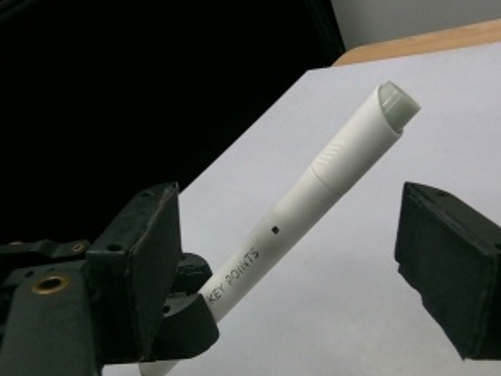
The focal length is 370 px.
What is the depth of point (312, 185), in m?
0.096
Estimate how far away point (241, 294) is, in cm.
12.0
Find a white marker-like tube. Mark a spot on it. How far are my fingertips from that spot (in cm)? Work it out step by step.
Where the fingertips would meet: pixel (285, 204), depth ≈ 11.2 cm
White marker-like tube: pixel (370, 132), depth ≈ 8.6 cm
Ahead = object depth - fingertip depth = 8.6 - 11.2 = -2.6 cm
Right of the fingertips ≈ 1.8 cm
Down from the fingertips ≈ -1.8 cm
Total distance = √(ahead² + right² + down²) = √((-2.6)² + 1.8² + (-1.8)²) = 3.6 cm
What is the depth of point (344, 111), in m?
0.430
